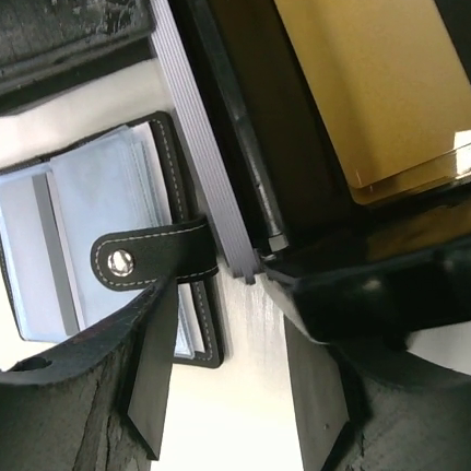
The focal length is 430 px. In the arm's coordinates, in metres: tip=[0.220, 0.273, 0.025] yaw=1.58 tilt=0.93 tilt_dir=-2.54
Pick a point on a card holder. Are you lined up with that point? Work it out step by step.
Card holder: at (66, 255)
Spot straight below the gripper: (257, 271)
Offset right in the image ≈ -0.113 m
Offset up in the image ≈ -0.007 m (measured in the arm's xy plane; from this camera angle, the point appears above the landing spot)
Image right, in the arm's axes = (cos(yaw), sin(yaw)) = (cos(1.58), sin(1.58)) = (-0.009, 1.000)
Image up, in the arm's axes = (-sin(yaw), cos(yaw)) = (-1.000, -0.009)
Move = offset right × image right + offset up × image up = -0.113 × (-0.009, 1.000) + (-0.007) × (-1.000, -0.009) = (0.008, -0.113) m
New position = tip + move = (0.220, 0.273) + (0.008, -0.113) = (0.228, 0.160) m
Distance to move = √(0.008² + (-0.113)²) = 0.113 m
Lined up (within 0.02 m)? 0.113 ≥ 0.02, so no
